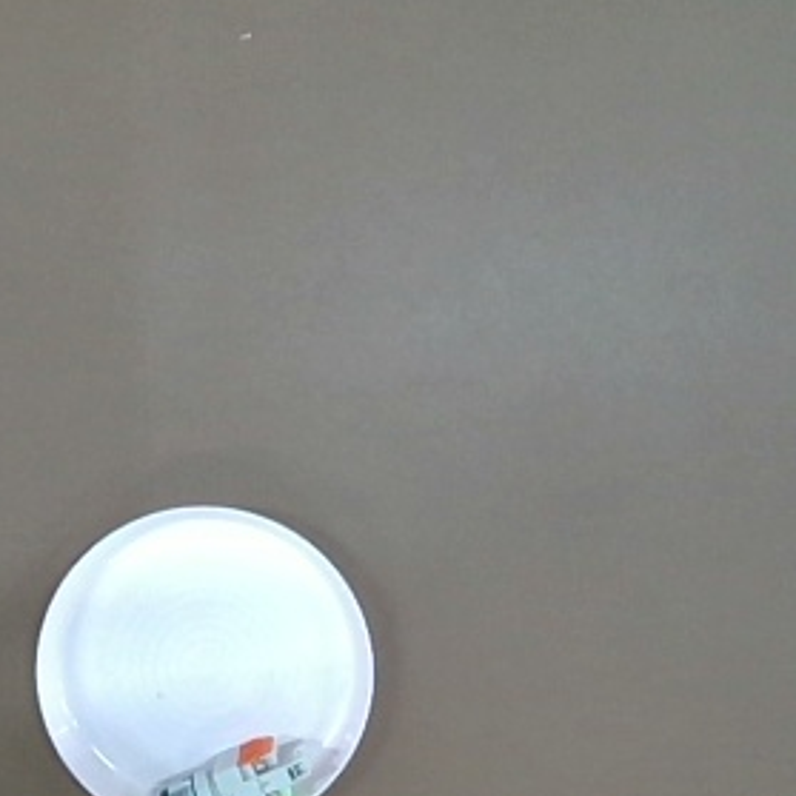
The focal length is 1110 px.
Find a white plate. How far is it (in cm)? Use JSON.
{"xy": [203, 631], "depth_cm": 61.3}
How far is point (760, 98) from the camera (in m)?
0.59
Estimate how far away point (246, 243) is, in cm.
59.9
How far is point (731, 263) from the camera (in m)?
0.60
